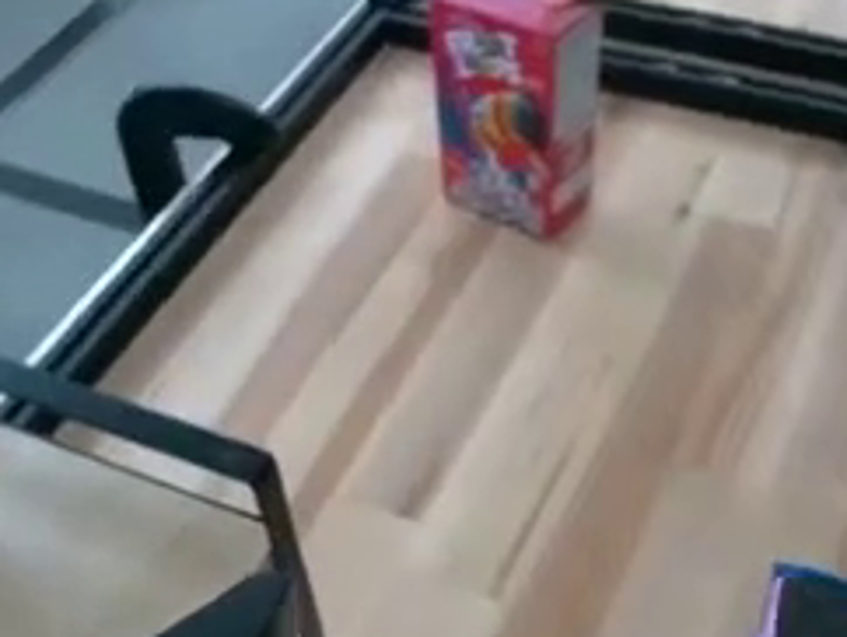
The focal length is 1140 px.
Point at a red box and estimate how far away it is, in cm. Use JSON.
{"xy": [516, 26], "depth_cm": 53.1}
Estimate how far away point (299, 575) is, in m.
0.334
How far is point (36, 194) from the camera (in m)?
2.092
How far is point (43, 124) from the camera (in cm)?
224.3
